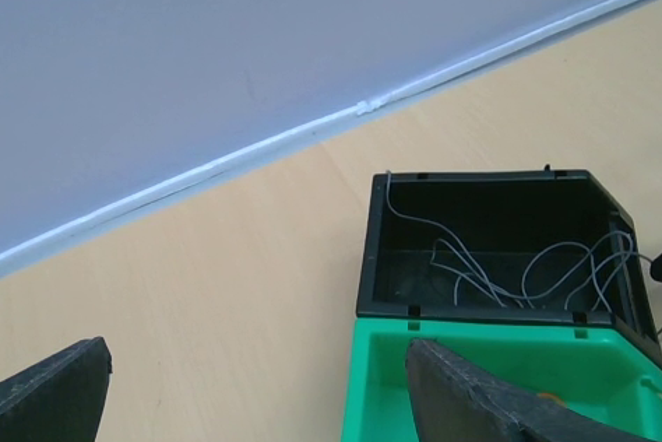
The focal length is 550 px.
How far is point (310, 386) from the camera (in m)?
0.39
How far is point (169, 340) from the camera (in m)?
0.44
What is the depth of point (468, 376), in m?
0.11
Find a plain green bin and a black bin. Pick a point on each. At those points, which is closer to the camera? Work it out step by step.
Plain green bin: at (588, 365), depth ≈ 30.4 cm
Black bin: at (504, 214), depth ≈ 39.0 cm
Comparison: 30.4 < 39.0
Closer to the camera: plain green bin
